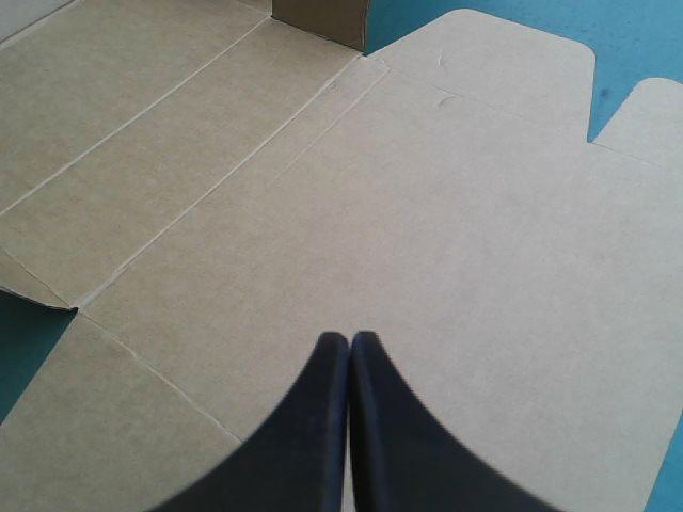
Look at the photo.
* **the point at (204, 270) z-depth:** 0.31 meters.
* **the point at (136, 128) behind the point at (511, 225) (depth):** 0.06 meters.
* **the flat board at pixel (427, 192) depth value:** 0.33 meters.
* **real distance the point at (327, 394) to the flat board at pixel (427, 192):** 0.26 meters.
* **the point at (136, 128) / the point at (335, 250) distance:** 0.18 meters.
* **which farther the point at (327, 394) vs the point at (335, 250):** The point at (335, 250).
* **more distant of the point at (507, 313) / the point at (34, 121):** The point at (34, 121).
